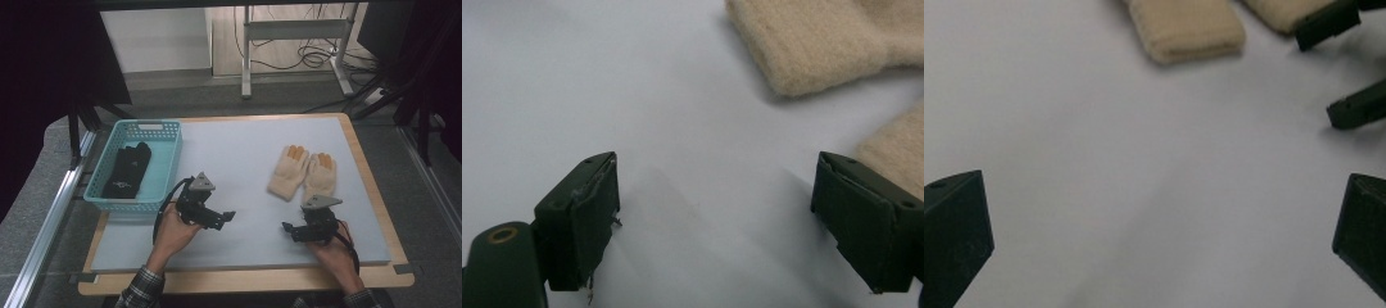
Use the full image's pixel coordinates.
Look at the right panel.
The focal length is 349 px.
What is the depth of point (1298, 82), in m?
0.23
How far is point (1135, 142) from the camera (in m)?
0.20
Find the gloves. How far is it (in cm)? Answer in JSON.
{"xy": [1186, 26], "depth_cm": 22.5}
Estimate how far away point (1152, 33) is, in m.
0.22
